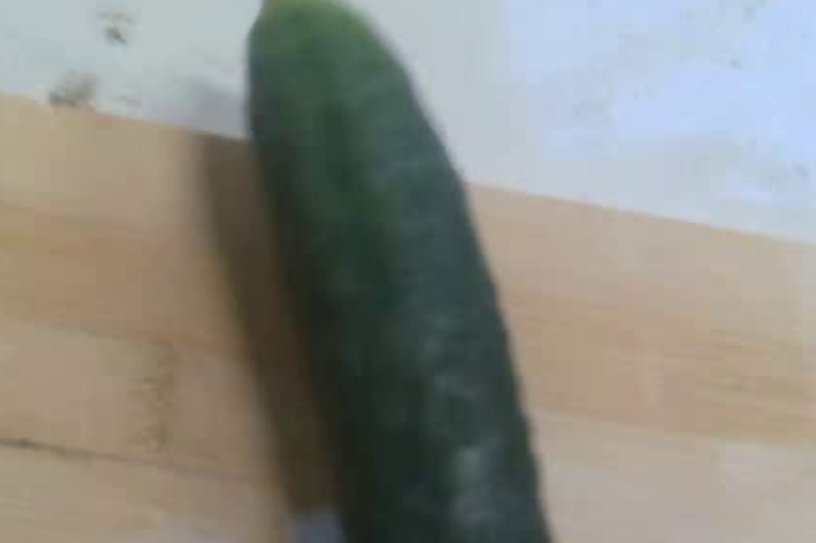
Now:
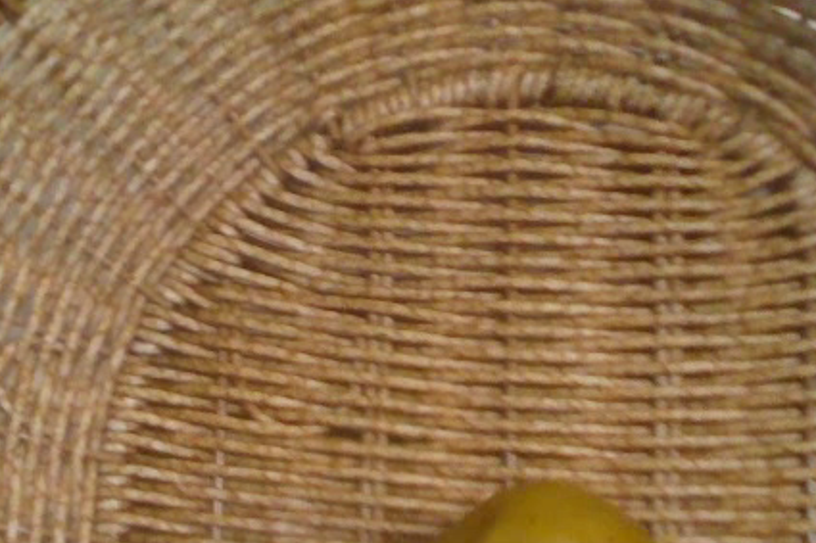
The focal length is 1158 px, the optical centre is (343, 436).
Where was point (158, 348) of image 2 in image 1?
out of view
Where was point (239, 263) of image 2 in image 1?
out of view
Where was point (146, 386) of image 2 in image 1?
out of view
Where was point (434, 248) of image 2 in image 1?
out of view
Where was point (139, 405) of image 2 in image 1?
out of view
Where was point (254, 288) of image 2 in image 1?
out of view
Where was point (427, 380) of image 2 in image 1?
out of view
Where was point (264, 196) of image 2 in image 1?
out of view
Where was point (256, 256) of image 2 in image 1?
out of view
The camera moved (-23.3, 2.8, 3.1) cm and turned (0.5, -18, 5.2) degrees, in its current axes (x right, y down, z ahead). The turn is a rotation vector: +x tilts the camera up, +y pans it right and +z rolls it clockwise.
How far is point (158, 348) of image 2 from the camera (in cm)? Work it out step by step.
Match in image 1: out of view, so can't triangulate
Depth by eye ≈ 24.0 cm
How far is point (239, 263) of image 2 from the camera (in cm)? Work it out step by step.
Match in image 1: out of view, so can't triangulate
Depth by eye ≈ 24.2 cm
